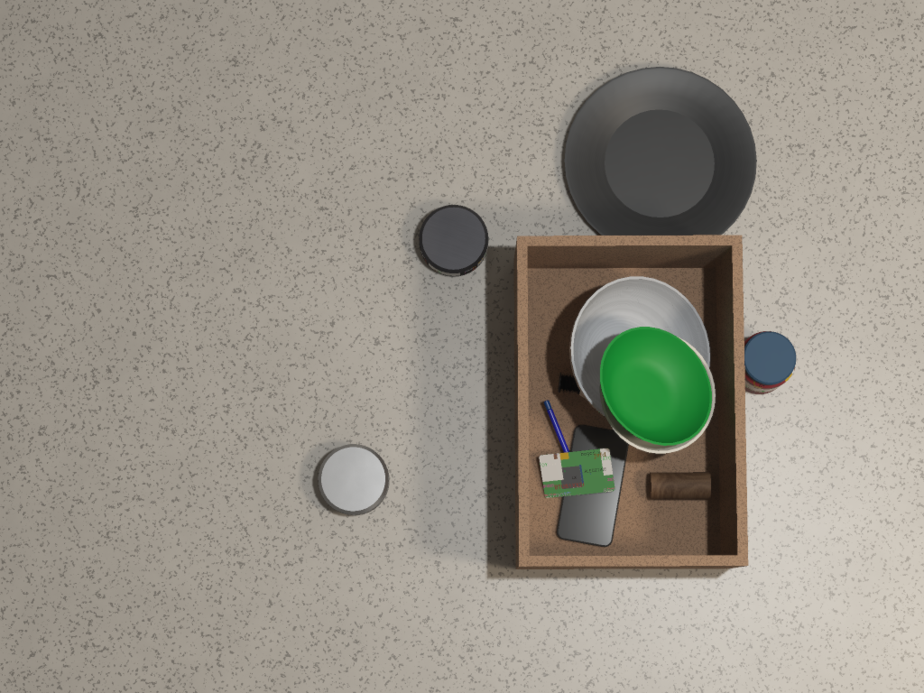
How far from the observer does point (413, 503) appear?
2.654 m

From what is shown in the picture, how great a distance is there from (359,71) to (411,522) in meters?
0.564

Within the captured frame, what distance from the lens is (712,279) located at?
2.683 metres

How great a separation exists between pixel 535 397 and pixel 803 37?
1.846ft

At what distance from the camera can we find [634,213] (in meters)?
2.692

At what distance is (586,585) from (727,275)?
41.3cm

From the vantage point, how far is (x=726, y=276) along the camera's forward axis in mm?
2572

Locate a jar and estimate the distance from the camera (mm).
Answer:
(768,362), 2571 mm

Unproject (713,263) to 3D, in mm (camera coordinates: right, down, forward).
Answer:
(305, -101, 2648)

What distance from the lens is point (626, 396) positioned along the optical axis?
99.41 inches

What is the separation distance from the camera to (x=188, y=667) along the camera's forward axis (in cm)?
263.1

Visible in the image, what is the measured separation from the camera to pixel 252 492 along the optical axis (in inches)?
104.57

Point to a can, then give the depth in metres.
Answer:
[354, 479], 2.623 metres

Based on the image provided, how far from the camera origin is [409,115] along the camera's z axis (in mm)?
2712

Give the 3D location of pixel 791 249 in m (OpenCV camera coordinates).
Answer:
(0.407, -0.120, 2.691)

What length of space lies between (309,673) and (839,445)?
70.1 cm
